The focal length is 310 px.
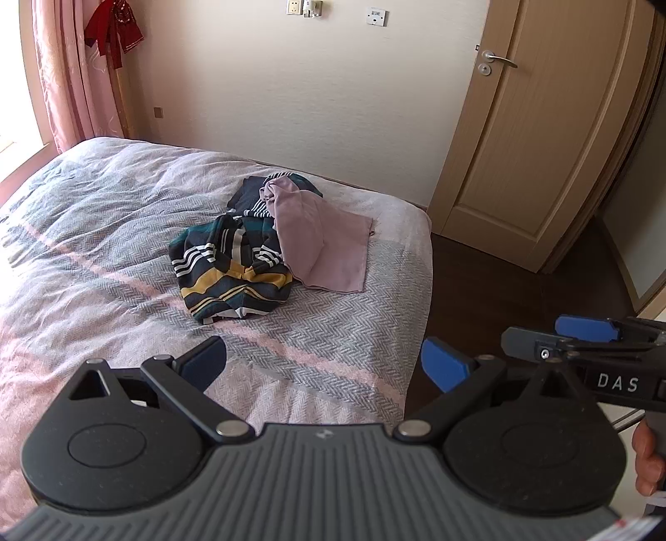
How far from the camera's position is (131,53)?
4.343 ft

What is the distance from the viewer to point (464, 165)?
4.389 feet

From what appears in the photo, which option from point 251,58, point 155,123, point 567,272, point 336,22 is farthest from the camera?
point 155,123

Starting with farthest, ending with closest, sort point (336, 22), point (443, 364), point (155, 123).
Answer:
point (155, 123)
point (336, 22)
point (443, 364)

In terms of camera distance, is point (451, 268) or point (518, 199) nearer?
point (518, 199)

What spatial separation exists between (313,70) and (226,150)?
0.76m

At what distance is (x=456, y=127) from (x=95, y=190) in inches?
56.82

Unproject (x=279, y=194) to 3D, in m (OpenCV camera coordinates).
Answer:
(-0.099, -0.154, 0.640)

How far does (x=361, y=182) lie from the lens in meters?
1.71

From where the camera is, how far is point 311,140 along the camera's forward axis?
1603 mm

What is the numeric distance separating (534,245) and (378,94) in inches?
45.52

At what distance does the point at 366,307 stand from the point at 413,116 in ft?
3.81

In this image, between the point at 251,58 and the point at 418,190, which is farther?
the point at 418,190

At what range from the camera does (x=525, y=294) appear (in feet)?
4.87

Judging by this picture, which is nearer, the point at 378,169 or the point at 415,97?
the point at 415,97

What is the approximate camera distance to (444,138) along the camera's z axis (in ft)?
4.45

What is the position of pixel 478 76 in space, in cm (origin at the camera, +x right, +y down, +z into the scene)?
(63.3, -80.1, 101.5)

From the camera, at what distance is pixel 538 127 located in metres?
1.05

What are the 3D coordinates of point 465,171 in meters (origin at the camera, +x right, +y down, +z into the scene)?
(0.674, -0.468, 1.356)

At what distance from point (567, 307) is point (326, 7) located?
1999mm

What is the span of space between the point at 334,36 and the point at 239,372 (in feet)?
4.70

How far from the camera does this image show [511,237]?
4.939ft

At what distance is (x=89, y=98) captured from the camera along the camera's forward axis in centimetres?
114.6
